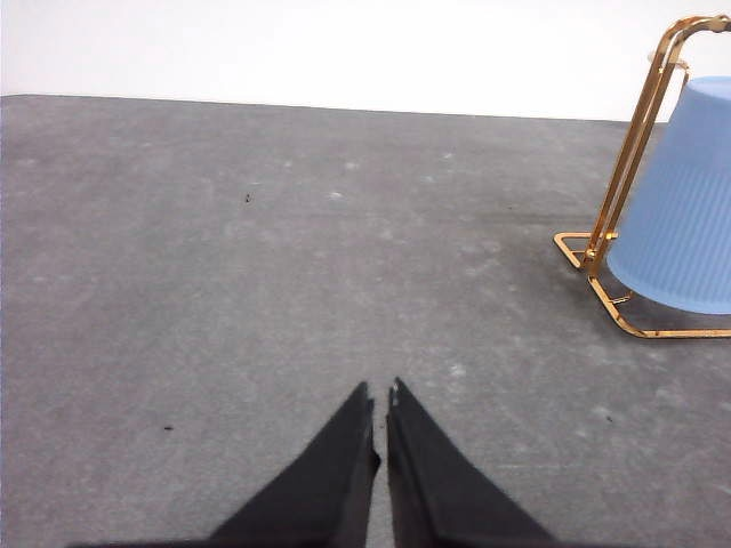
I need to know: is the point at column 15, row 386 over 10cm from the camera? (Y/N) Y.
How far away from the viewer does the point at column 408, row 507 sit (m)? Around 0.084m.
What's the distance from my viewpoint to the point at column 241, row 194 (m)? Around 0.461m.
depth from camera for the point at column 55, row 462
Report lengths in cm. Around 22.6cm.
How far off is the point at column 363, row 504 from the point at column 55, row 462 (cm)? Around 19.4cm.
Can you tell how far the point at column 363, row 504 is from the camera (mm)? Around 96mm.
